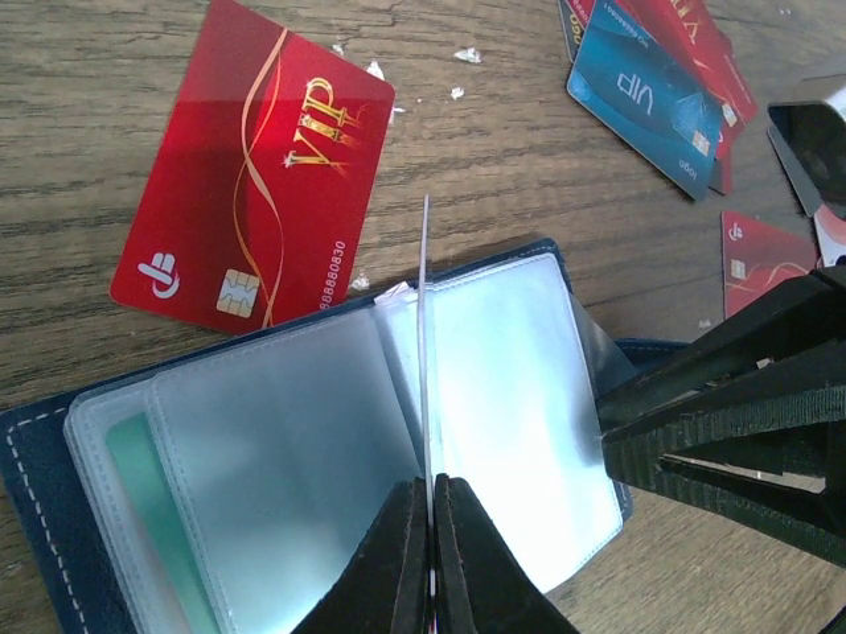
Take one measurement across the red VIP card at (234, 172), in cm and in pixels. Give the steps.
Actual size: about 5.4 cm
Edges: (160, 147), (364, 217)
Size in pixels = sqrt((364 - 160)^2 + (217 - 147)^2) = 216 px
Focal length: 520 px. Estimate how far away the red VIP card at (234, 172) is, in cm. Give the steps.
Distance from the camera = focal length * actual size / size in pixels = 520 * 5.4 / 216 = 13.0 cm
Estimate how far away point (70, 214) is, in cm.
11.4
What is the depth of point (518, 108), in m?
0.183
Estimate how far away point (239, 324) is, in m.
0.128
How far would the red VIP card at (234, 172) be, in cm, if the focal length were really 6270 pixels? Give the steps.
Distance from the camera = focal length * actual size / size in pixels = 6270 * 5.4 / 216 = 156.8 cm
